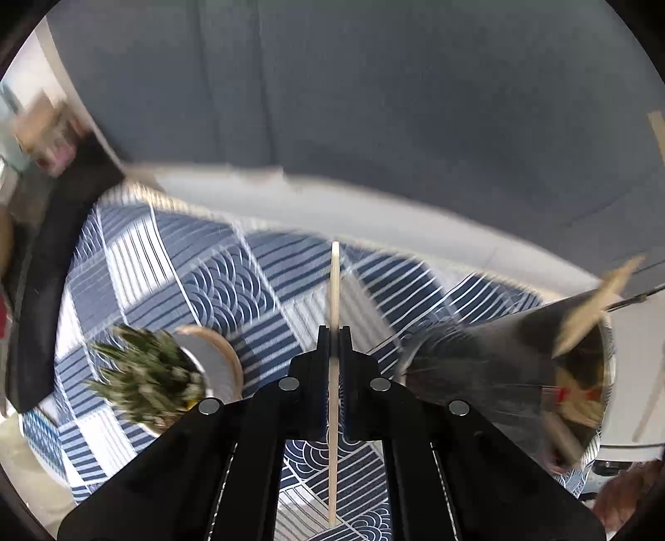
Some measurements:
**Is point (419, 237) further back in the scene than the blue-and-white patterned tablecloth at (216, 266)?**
Yes

